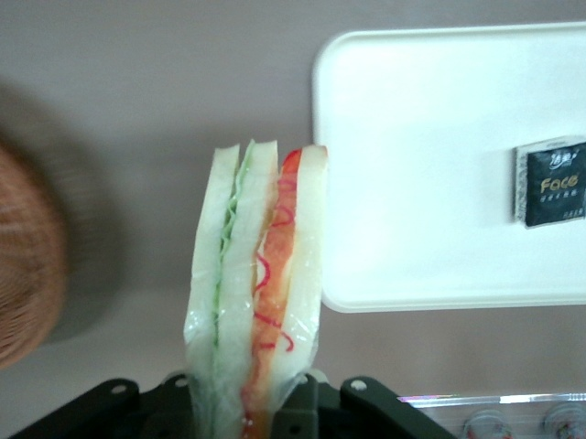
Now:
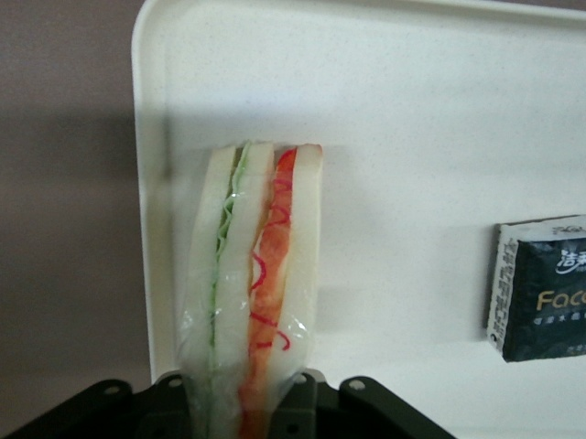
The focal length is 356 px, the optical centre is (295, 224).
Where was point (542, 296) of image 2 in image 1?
[543, 184]
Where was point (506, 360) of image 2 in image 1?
[527, 228]
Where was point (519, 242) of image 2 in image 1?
[527, 154]
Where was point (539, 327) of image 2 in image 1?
[544, 203]
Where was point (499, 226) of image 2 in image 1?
[516, 148]
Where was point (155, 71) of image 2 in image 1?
[319, 85]
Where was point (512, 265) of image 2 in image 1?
[525, 168]
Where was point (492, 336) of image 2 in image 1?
[518, 216]
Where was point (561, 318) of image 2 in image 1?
[557, 197]
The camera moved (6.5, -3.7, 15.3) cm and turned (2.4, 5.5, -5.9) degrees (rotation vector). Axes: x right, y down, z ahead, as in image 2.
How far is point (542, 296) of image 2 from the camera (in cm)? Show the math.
Same point in image 1: (543, 184)
Lens distortion: small
Without the rotation = (543, 184) rotated by (-2.4, -5.5, 5.9) degrees = (497, 223)
Disparity in y = 223 - 296 = -73 px
Pixels from centre = 223 - 224 = -1 px
Depth = (focal length * move down - pixels from centre * move ahead) / disparity = (356 * (-3.7) - (-1) * 15.3) / (-73) = (-1317.2 - (-15.3)) / (-73) = -1301.9 / (-73) = 17.8 cm
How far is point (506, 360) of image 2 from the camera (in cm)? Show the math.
Same point in image 1: (527, 228)
Lens distortion: small
Without the rotation = (527, 228) rotated by (-2.4, -5.5, 5.9) degrees = (479, 263)
Disparity in y = 263 - 360 = -97 px
Pixels from centre = 263 - 224 = 39 px
Depth = (focal length * move down - pixels from centre * move ahead) / disparity = (356 * (-3.7) - 39 * 15.3) / (-97) = (-1317.2 - 596.7) / (-97) = -1913.9 / (-97) = 19.7 cm
